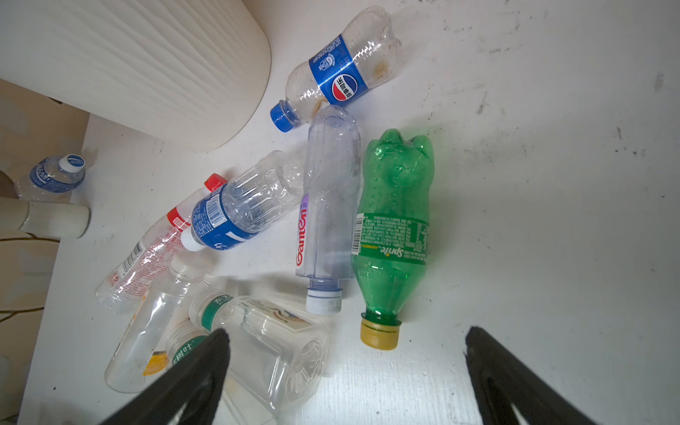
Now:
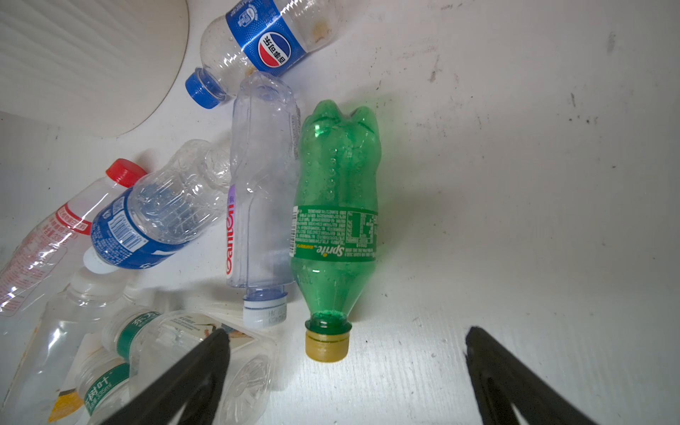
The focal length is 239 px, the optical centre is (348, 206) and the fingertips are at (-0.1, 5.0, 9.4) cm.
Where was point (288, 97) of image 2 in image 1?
[351, 124]
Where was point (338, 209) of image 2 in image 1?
[400, 217]
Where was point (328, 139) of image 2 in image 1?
[390, 160]
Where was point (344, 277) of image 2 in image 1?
[400, 276]
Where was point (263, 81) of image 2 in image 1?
[334, 112]
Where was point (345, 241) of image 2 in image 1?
[405, 245]
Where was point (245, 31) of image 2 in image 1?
[323, 73]
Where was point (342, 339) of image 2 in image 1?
[394, 330]
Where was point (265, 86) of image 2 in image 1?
[335, 116]
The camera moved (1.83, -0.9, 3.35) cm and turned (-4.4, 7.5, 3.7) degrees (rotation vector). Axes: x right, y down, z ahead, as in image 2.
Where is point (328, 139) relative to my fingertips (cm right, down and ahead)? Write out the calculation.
In image 1: (390, 160)
Lens distortion: small
With the camera's turn undone = (390, 160) rotated by (4.4, -7.5, -3.7) degrees = (355, 140)
Parallax in x = 355 − 328 = 27 px
Pixels from centre = 355 − 348 = 7 px
Depth = (focal length × move right − pixels from centre × move ahead) / parallax = (239 × 1.83 − 7 × 3.35) / 27 = (437.37 − 23.45) / 27 = 413.92 / 27 = 15.3 cm
Right of the camera ≈ -1.3 cm
Down from the camera ≈ -4.0 cm
Offset = (right, down, depth) − fingertips = (-1.3, -4.0, 15.3) − (-0.1, 5.0, 9.4) = (-1.2, -9.0, 5.9) cm
Is that point where the fingertips would close? no
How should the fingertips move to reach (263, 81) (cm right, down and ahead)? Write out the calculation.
In image 1: (334, 112)
Lens distortion: small
With the camera's turn undone = (334, 112) rotated by (4.4, -7.5, -3.7) degrees = (294, 90)
Parallax in x = 294 − 263 = 31 px
Pixels from centre = 294 − 348 = -54 px
Depth = (focal length × move right − pixels from centre × move ahead) / parallax = (239 × 1.83 − (-54) × 3.35) / 31 = (437.37 − (-180.9)) / 31 = 618.27 / 31 = 19.9 cm
Right of the camera ≈ -7.1 cm
Down from the camera ≈ -9.8 cm
Offset = (right, down, depth) − fingertips = (-7.1, -9.8, 19.9) − (-0.1, 5.0, 9.4) = (-7.0, -14.8, 10.5) cm
Is that point where the fingertips would close? no
